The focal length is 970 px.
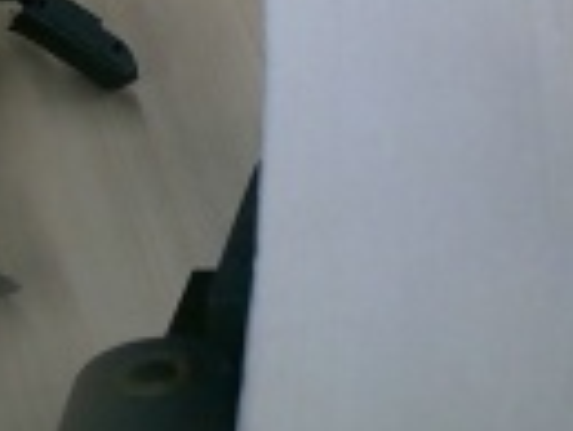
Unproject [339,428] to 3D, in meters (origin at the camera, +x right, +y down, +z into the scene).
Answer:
(0.004, 0.014, 0.064)

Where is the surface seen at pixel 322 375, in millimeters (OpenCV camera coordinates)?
(3, 11, 66)

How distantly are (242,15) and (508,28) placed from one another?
0.283 meters

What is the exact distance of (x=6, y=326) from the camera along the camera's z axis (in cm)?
31.6

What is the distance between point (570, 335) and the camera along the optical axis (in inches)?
2.48

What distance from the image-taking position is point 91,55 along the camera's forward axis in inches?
12.45

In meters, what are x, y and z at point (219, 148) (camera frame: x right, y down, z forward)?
(-0.021, -0.023, 0.327)

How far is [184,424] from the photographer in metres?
0.074

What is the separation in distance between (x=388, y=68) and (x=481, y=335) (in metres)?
0.021

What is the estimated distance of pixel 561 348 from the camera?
0.063 meters

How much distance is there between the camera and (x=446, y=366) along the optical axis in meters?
0.064

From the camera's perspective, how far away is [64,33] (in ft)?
1.024

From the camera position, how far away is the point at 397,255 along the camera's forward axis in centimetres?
6.7

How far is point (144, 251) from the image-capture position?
0.317 m
